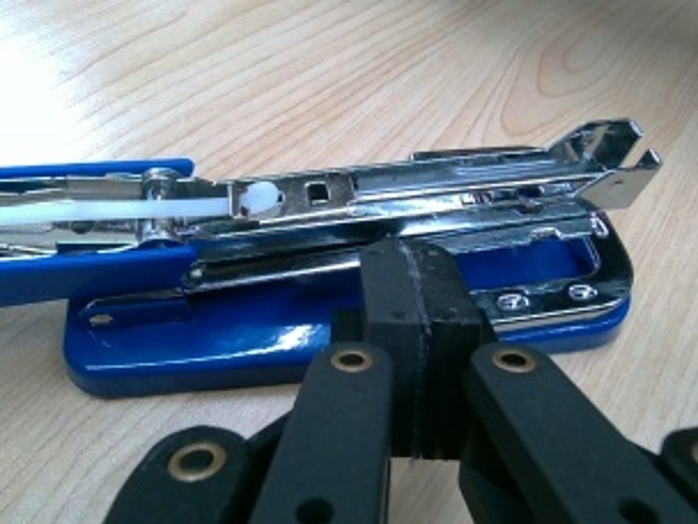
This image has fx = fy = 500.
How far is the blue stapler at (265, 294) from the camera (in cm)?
10.8
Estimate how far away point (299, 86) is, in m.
0.17
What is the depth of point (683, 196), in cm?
15.9
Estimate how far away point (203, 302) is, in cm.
10.8
